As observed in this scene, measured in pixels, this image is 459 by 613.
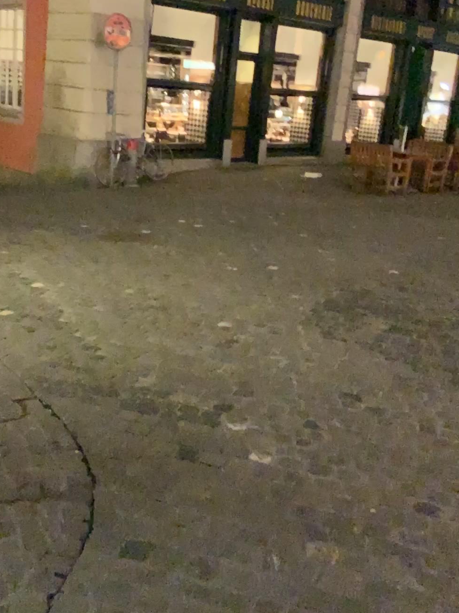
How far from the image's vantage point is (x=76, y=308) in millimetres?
4804

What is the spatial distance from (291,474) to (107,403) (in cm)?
95

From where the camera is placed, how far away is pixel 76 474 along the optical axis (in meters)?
2.66

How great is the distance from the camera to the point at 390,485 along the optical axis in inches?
110

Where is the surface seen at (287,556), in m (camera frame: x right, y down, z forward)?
(0.17, 0.75, 2.29)

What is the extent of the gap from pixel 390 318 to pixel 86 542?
10.5ft

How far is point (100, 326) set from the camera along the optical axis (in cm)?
449

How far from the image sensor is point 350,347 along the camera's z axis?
4.40m

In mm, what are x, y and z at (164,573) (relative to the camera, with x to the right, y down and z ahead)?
(-187, 760, 2153)

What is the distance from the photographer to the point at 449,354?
439cm

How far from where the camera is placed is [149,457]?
9.38ft

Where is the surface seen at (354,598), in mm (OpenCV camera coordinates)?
(346, 809, 2121)

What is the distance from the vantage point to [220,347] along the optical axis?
4.25 m

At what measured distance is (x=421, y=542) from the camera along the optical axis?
95.9 inches
